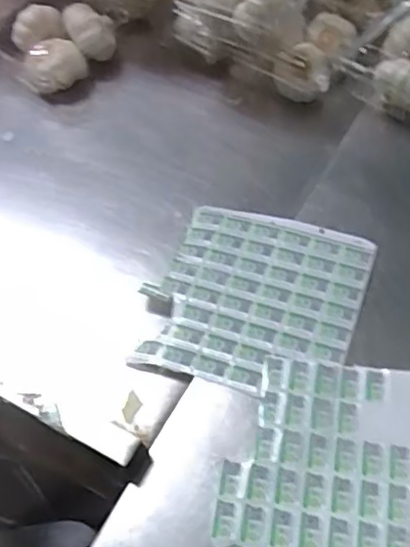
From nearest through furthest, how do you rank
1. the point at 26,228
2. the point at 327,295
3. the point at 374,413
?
1. the point at 374,413
2. the point at 327,295
3. the point at 26,228

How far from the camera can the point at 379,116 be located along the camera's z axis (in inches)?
23.54

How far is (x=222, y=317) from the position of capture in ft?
1.586

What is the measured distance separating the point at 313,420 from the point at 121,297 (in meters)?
0.194

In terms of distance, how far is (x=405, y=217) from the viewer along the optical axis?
525 mm

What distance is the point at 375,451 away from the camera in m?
0.408

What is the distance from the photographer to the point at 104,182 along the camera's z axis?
1.924 ft

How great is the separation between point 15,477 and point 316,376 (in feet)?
3.062

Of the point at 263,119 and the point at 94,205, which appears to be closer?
the point at 94,205

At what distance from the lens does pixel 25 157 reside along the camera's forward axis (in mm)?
607

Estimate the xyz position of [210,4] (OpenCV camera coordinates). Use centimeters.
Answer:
(0.8, -24.9, 55.2)

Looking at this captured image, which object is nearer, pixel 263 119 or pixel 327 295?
pixel 327 295

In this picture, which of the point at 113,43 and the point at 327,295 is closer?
the point at 327,295

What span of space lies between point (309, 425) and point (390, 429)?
61mm

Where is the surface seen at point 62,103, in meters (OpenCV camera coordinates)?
(-0.149, -0.180, 0.644)

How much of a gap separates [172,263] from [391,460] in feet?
0.812

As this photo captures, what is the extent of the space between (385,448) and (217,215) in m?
0.258

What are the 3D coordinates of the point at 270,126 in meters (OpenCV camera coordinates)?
(0.072, -0.157, 0.624)

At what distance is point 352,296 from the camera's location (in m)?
0.481

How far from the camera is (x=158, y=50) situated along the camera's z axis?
676 mm

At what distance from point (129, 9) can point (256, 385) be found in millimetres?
437

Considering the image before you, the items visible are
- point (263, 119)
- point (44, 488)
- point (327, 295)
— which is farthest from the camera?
point (44, 488)

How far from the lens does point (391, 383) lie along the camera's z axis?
43.0cm
